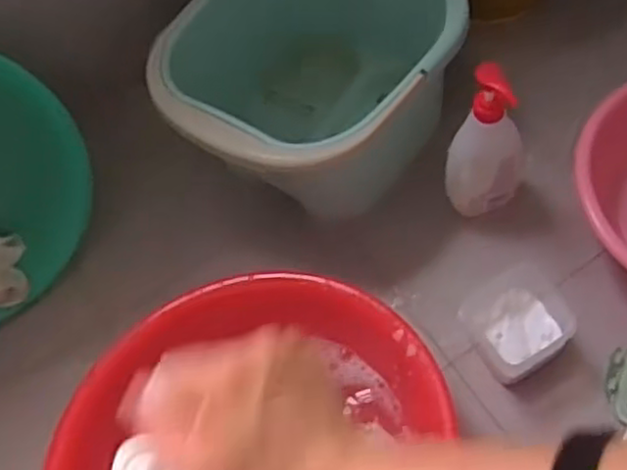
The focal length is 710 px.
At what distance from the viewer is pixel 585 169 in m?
0.800

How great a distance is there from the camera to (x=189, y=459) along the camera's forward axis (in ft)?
1.237

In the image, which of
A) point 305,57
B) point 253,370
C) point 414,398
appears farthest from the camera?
point 305,57

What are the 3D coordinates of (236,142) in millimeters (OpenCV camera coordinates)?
(-80, -101, 788)

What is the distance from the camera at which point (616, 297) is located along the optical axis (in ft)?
2.710

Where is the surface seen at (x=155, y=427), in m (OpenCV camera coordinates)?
(-0.079, 0.099, 0.391)

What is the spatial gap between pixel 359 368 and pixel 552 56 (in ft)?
1.804

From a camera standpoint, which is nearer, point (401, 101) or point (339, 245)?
point (401, 101)

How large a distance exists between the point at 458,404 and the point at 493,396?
42mm

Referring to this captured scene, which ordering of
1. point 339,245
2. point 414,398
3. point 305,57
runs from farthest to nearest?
point 305,57 > point 339,245 > point 414,398

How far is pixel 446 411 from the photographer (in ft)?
2.267

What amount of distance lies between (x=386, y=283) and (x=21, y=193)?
476mm

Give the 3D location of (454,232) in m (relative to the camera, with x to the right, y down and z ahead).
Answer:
(0.186, -0.003, 0.916)

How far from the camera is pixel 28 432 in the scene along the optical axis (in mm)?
934

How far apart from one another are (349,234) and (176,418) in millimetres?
520

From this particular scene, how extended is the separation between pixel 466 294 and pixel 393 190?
0.159 meters

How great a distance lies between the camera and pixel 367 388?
31.33 inches

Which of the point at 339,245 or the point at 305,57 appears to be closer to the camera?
the point at 339,245

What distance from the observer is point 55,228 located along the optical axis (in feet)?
3.204

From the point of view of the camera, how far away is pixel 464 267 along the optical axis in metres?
0.865

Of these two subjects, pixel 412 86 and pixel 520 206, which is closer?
pixel 412 86

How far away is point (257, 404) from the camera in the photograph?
36.4 centimetres

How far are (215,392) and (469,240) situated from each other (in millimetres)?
584
